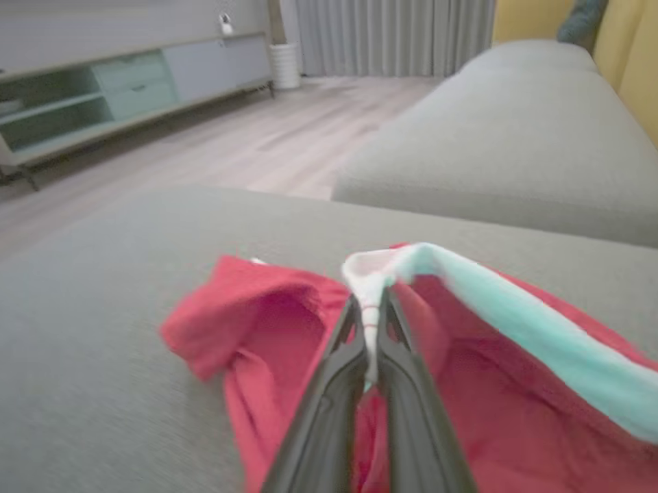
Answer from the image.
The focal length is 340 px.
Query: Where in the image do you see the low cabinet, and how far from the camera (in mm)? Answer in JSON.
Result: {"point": [99, 90], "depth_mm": 1985}
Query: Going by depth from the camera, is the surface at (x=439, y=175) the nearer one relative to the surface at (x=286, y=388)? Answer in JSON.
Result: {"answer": false}
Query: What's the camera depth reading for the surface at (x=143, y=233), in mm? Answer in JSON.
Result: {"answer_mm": 420}
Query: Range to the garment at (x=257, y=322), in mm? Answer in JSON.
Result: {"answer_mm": 206}
